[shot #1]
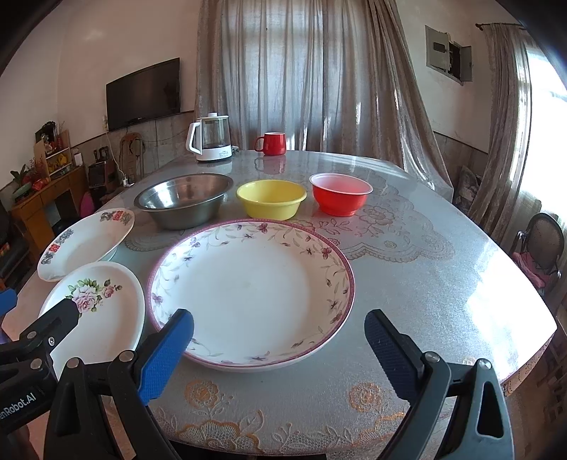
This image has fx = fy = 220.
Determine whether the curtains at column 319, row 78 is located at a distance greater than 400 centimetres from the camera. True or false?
False

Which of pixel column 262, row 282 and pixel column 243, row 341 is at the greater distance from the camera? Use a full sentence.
Between pixel column 262, row 282 and pixel column 243, row 341, the object deeper in the scene is pixel column 262, row 282.

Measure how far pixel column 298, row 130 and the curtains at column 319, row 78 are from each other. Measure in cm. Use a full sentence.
Pixel column 298, row 130 and the curtains at column 319, row 78 sit about 54.2 centimetres from each other.

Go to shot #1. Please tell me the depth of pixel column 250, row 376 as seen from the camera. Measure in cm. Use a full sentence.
Looking through the camera, pixel column 250, row 376 is about 14.9 centimetres away.

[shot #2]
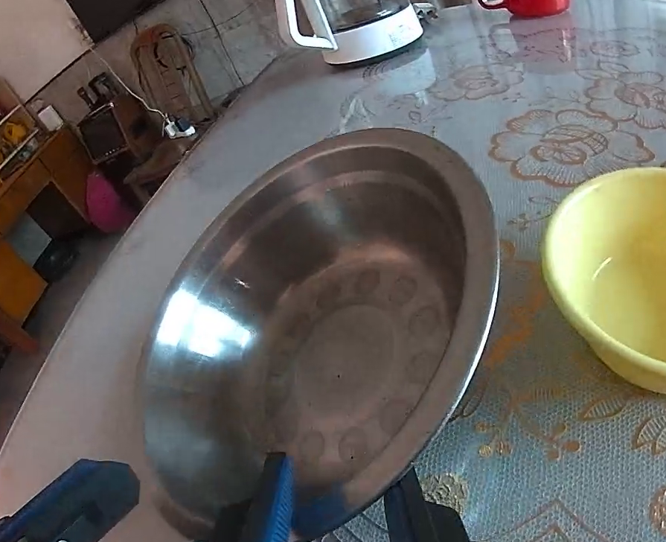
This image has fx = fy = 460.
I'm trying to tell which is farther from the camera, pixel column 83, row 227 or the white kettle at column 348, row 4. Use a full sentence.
Between pixel column 83, row 227 and the white kettle at column 348, row 4, the one lying at greater depth is pixel column 83, row 227.

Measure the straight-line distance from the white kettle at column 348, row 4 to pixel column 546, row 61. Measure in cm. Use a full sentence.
The direct distance between the white kettle at column 348, row 4 and pixel column 546, row 61 works out to 24.4 centimetres.

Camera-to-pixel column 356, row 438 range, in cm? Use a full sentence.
In this image, the depth of pixel column 356, row 438 is roughly 16.3 centimetres.

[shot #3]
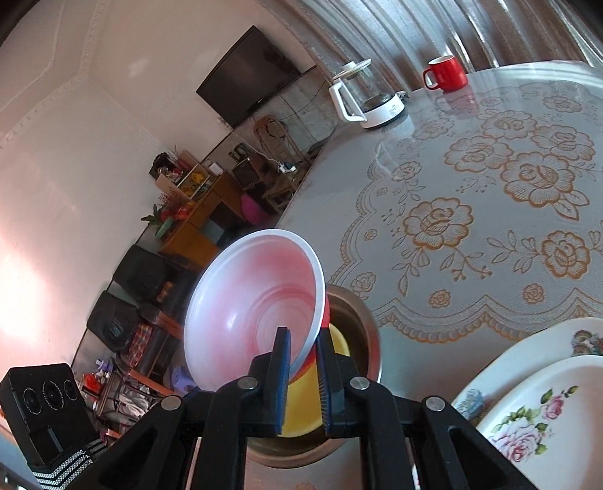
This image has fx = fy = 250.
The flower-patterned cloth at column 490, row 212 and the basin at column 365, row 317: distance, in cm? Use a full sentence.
Going straight from the flower-patterned cloth at column 490, row 212 to the basin at column 365, row 317 covers 18.9 centimetres.

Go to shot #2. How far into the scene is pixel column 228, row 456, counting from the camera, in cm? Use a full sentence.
Pixel column 228, row 456 is at a depth of 17.3 centimetres.

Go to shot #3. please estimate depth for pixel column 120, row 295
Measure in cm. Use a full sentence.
The photo places pixel column 120, row 295 at a depth of 227.7 centimetres.

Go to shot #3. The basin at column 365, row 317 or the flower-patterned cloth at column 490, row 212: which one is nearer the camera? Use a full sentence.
Between the flower-patterned cloth at column 490, row 212 and the basin at column 365, row 317, the nearer to the camera turns out to be the basin.

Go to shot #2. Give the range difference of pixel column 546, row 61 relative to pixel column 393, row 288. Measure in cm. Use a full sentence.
Depth-wise, pixel column 546, row 61 exceeds pixel column 393, row 288 by 19.2 centimetres.

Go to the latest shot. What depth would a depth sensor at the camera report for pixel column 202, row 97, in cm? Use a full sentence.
The distance between the lens and pixel column 202, row 97 is 208.2 centimetres.

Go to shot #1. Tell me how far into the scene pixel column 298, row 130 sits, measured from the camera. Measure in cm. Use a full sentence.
The camera depth at pixel column 298, row 130 is 174.8 centimetres.

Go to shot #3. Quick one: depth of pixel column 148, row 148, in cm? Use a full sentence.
Pixel column 148, row 148 sits 270.4 centimetres from the camera.

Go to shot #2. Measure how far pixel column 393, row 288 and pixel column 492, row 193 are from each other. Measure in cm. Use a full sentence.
The Euclidean distance from pixel column 393, row 288 to pixel column 492, row 193 measures 12.0 centimetres.

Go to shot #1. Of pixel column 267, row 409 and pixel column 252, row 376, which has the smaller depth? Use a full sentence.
From the camera's viewpoint, the closer of pixel column 267, row 409 and pixel column 252, row 376 is pixel column 267, row 409.

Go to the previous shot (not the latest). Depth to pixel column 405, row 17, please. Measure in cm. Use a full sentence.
The photo places pixel column 405, row 17 at a depth of 49.7 centimetres.

